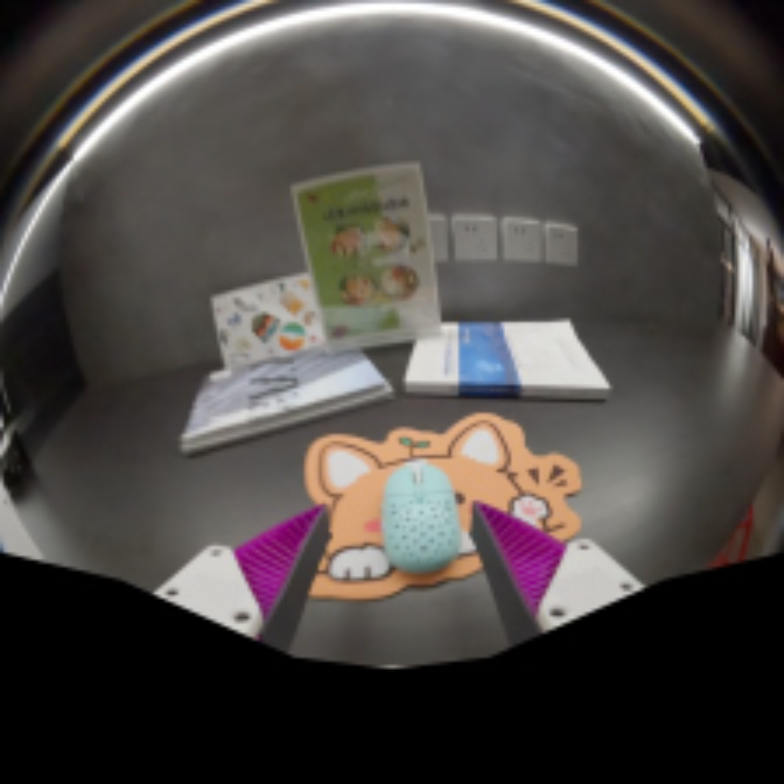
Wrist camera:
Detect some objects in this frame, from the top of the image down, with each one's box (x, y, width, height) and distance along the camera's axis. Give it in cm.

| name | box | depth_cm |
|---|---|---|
| white wall socket | [452, 214, 45, 48] | 52.4 |
| white wall socket | [430, 214, 18, 48] | 51.4 |
| white wall socket | [500, 217, 42, 45] | 52.1 |
| white wall socket | [546, 224, 32, 42] | 52.5 |
| white patterned card | [214, 273, 108, 95] | 54.7 |
| blue and white book | [406, 322, 206, 77] | 44.9 |
| blue and white book | [178, 346, 214, 109] | 41.5 |
| orange cat mouse pad | [304, 413, 277, 185] | 29.5 |
| mint green computer mouse | [382, 462, 80, 112] | 19.6 |

